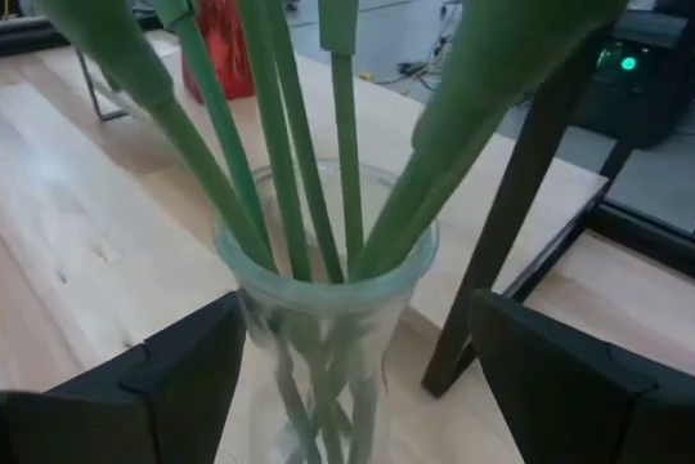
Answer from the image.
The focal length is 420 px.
How deep is the red vase at pixel [219, 23] relative to the fingertips, in the gripper's pointing direction? Reply in plain English.
26.8 cm from the fingertips.
Is the red vase at pixel [219, 23] right of the gripper or left of it? Reply in plain English.
Confirmed: left.
